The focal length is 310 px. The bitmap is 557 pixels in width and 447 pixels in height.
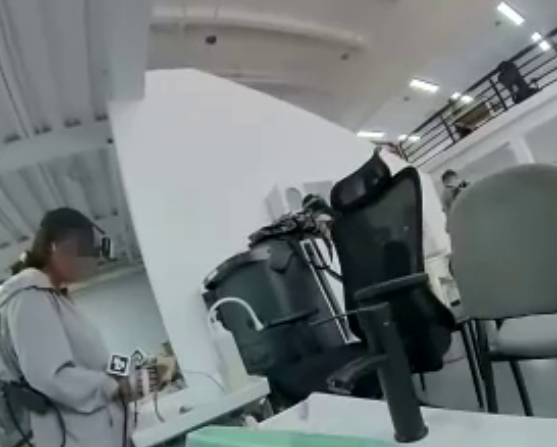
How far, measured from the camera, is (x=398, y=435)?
0.977 feet

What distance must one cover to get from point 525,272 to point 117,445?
1134 mm

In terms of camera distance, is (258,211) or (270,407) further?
(258,211)

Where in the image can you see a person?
(54, 368)

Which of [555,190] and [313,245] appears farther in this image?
[313,245]

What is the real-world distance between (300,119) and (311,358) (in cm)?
309.4

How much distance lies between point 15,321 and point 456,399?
1779 millimetres

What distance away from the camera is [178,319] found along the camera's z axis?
1.626 metres

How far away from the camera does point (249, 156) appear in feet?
10.249

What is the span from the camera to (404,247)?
1.005m

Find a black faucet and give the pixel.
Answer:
[392,352]

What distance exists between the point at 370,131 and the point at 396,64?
71.53 inches

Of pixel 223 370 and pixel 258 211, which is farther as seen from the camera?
pixel 258 211

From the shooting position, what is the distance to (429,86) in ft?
19.913

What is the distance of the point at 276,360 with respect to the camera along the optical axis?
4.040 feet

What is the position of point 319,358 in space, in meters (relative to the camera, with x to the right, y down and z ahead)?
(0.154, 0.504, 1.083)

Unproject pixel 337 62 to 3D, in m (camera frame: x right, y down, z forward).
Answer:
(1.193, -3.487, 6.612)

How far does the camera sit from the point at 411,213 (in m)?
1.004

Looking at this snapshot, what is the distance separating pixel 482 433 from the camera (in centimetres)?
24.2
